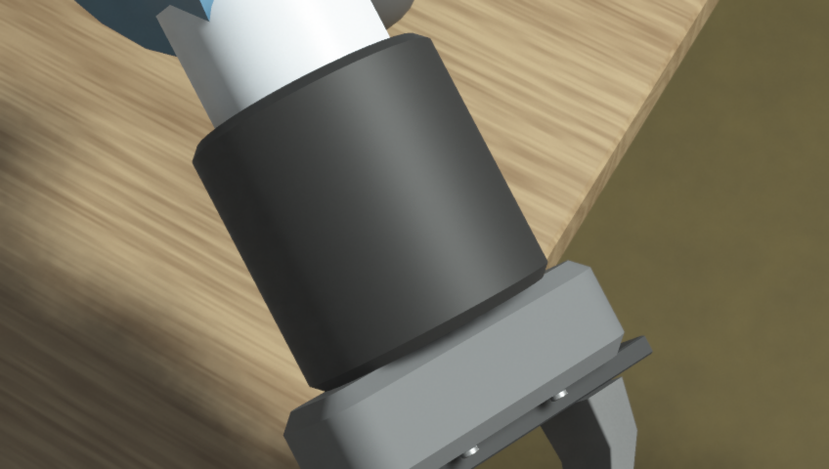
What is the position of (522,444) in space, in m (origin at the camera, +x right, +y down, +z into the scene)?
(0.089, 0.173, 1.312)

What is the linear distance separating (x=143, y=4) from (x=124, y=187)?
0.18m

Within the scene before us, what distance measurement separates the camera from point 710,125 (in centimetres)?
145.1

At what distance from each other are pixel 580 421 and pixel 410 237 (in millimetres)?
84

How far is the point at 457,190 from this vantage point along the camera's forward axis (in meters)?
0.41

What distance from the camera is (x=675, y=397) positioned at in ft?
4.37

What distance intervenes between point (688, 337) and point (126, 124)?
2.731ft

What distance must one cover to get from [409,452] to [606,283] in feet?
3.26

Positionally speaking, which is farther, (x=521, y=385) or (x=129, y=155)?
(x=129, y=155)

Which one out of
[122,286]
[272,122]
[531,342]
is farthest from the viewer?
[122,286]

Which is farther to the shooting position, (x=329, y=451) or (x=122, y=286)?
(x=122, y=286)

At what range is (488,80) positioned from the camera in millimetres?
619

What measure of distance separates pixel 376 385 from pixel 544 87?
24.4 cm

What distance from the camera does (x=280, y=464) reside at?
548mm

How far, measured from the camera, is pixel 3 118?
610 millimetres

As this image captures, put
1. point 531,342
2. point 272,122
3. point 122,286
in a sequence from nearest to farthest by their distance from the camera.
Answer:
1. point 272,122
2. point 531,342
3. point 122,286

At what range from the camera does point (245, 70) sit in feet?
1.35

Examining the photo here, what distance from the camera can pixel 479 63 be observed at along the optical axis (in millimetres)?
622

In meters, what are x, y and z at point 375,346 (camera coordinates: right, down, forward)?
(-0.010, 0.028, 0.401)

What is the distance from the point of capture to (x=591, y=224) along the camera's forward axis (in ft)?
4.61

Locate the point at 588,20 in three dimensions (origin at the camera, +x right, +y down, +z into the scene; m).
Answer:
(0.069, -0.085, 0.632)

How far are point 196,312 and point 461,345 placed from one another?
7.18 inches
